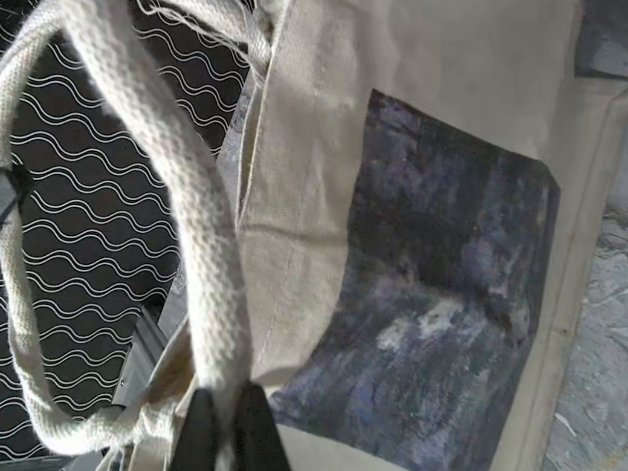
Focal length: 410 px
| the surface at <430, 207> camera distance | 224 millimeters |
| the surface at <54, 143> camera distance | 524 millimeters |
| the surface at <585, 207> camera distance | 341 millimeters |
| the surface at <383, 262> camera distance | 212 millimeters |
